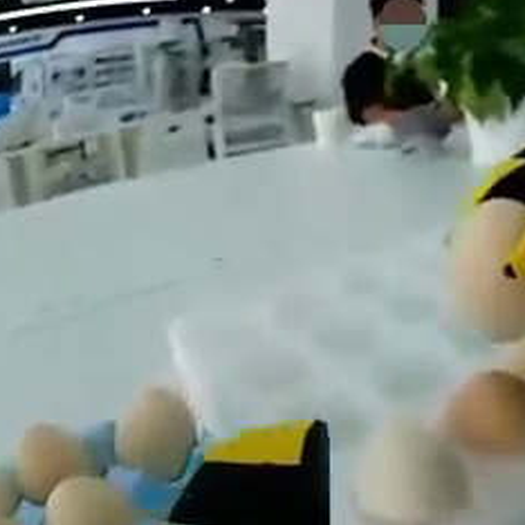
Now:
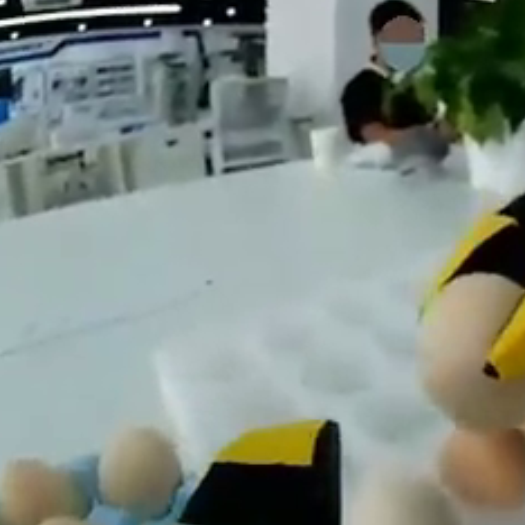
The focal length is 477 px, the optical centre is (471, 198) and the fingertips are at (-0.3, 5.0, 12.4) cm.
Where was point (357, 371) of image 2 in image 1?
[369, 334]
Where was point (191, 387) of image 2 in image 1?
[205, 355]
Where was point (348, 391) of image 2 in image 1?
[359, 352]
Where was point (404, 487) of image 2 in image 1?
[414, 438]
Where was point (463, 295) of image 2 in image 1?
[485, 217]
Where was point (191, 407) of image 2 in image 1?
[205, 373]
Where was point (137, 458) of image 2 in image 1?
[153, 420]
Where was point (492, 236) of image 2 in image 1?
[508, 174]
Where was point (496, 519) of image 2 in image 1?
[501, 466]
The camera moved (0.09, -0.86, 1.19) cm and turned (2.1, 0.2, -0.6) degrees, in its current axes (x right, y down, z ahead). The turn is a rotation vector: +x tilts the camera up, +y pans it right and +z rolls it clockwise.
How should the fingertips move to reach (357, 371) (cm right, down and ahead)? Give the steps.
Match in image 1: (369, 334)
Lens distortion: too large to triangulate
Depth by eye ≈ 24.6 cm
Right of the camera ≈ -6.3 cm
Down from the camera ≈ 9.6 cm
From the fingertips = (right, down, depth) − fingertips = (-6.3, 9.6, 24.6) − (-0.3, 5.0, 12.4) = (-6.0, 4.6, 12.2) cm
Is that point where the fingertips would close? no
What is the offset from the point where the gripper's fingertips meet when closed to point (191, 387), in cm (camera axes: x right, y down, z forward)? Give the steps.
Match in image 1: (205, 355)
Lens distortion: too large to triangulate
Depth by eye ≈ 21.1 cm
Right of the camera ≈ -15.1 cm
Down from the camera ≈ 10.2 cm
From the fingertips = (right, down, depth) − fingertips = (-15.1, 10.2, 21.1) − (-0.3, 5.0, 12.4) = (-14.8, 5.2, 8.7) cm
Is that point where the fingertips would close? no
